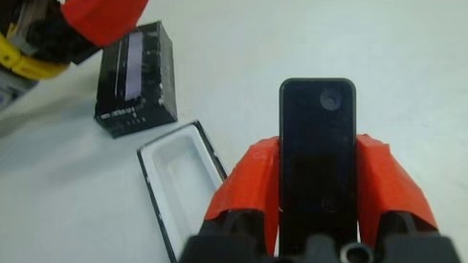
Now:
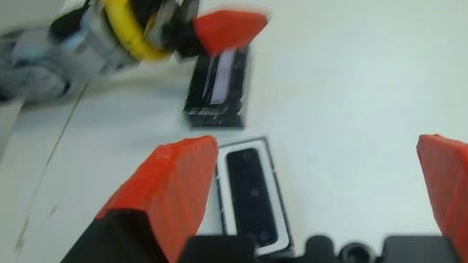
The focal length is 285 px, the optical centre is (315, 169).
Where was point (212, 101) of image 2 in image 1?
[127, 97]
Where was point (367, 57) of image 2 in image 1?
[298, 10]
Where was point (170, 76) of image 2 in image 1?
[82, 88]
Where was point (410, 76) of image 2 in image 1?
[350, 17]
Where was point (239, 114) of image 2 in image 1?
[162, 102]
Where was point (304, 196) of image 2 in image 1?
hidden
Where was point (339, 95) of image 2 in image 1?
[276, 56]
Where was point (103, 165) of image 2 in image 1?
[23, 205]
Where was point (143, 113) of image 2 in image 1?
[57, 135]
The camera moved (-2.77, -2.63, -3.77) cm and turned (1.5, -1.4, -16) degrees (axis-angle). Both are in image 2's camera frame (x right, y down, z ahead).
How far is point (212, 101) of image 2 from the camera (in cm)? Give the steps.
Same point in image 1: (127, 97)
Lens distortion: small
Corrected for the turn = (127, 97) rotated by (-1.5, 1.4, 16) degrees = (164, 59)
Shift in x = 164 − 212 = -48 px
Pixels from centre = 164 − 315 = -151 px
Depth = (focal length × move right − pixels from centre × move ahead) ÷ shift = (285 × (-2.77) − (-151) × (-3.77)) ÷ (-48) = (-789.45 − 569.27) ÷ (-48) = -1358.72 ÷ (-48) = 28.3 cm
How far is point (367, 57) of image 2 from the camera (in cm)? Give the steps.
Same point in image 1: (298, 10)
Lens distortion: small
Corrected for the turn = (298, 10) rotated by (-1.5, 1.4, 16) degrees = (348, 22)
Shift in y = 22 − 57 = -35 px
Pixels from centre = 22 − 169 = -147 px
Depth = (focal length × move down − pixels from centre × move ahead) ÷ shift = (285 × (-2.63) − (-147) × (-3.77)) ÷ (-35) = (-749.55 − 554.19) ÷ (-35) = -1303.74 ÷ (-35) = 37.2 cm
